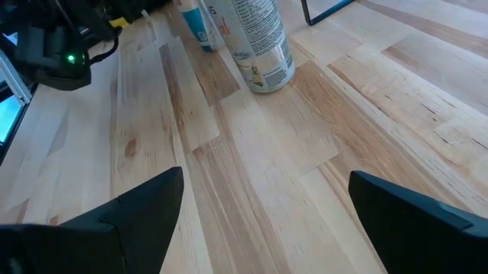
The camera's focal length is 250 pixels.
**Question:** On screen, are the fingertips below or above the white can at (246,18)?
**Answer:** Below.

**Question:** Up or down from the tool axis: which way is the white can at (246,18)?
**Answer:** Up.

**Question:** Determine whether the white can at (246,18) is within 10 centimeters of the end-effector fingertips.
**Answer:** Nope.

